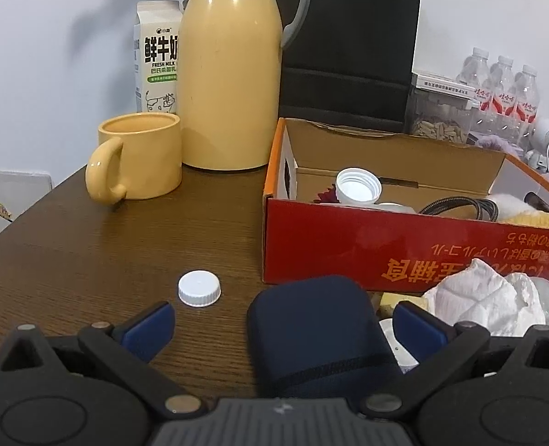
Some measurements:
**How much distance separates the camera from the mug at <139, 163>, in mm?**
The depth is 329 millimetres.

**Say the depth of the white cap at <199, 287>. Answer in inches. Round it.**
The camera is 9 inches from the white cap at <199, 287>.

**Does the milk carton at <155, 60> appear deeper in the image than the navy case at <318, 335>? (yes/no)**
Yes

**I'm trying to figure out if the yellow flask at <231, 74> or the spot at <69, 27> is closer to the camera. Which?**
Going with the yellow flask at <231, 74>.

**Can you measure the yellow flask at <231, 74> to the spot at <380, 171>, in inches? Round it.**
Looks like 9 inches.

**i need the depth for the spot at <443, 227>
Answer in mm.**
Maybe 209 millimetres.

